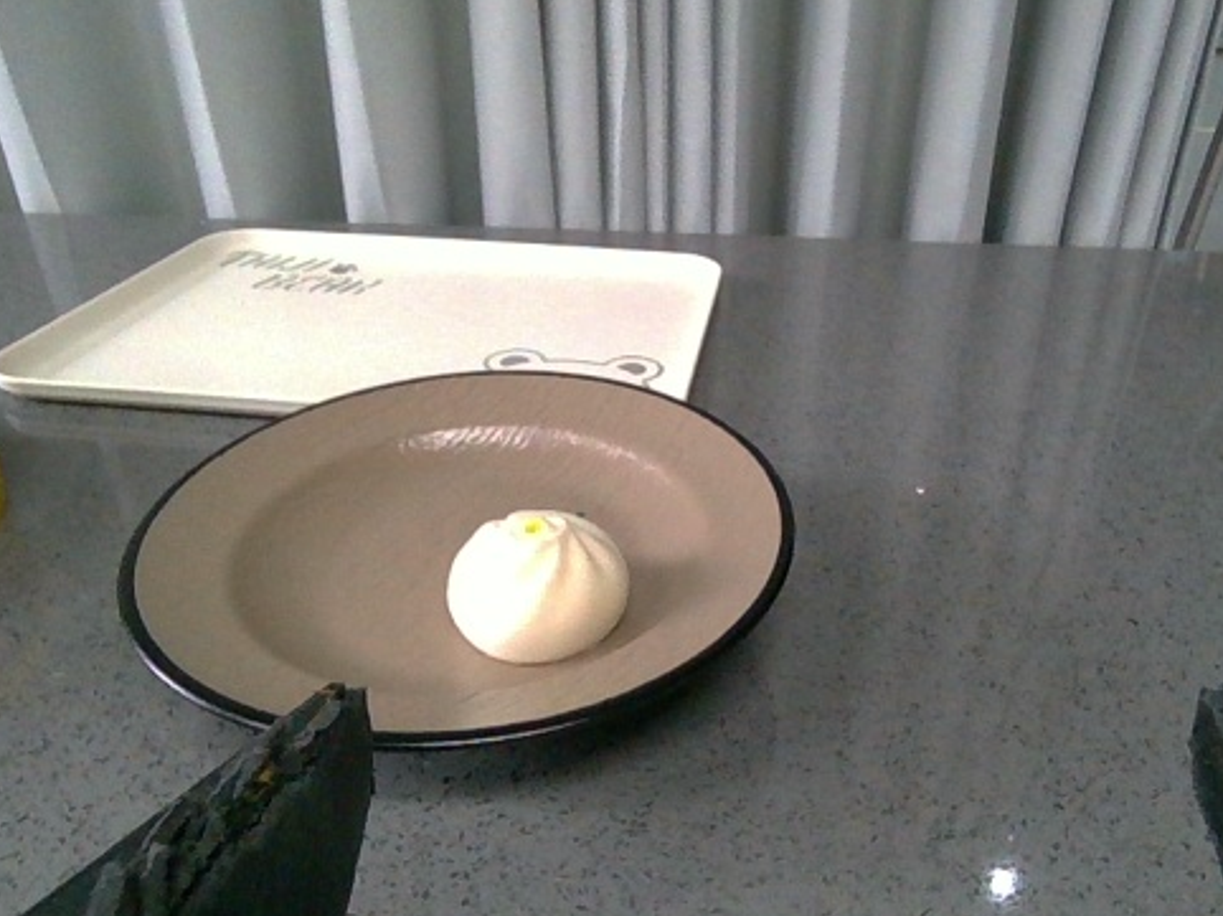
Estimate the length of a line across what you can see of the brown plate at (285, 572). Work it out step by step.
Real size ≈ 21.5 cm
Opposite edges: (119, 594), (793, 526)
Apparent size = √((793 − 119)² + (594 − 526)²) = 677 px
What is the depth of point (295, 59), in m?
0.78
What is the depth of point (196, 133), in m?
0.77
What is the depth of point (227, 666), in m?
0.29
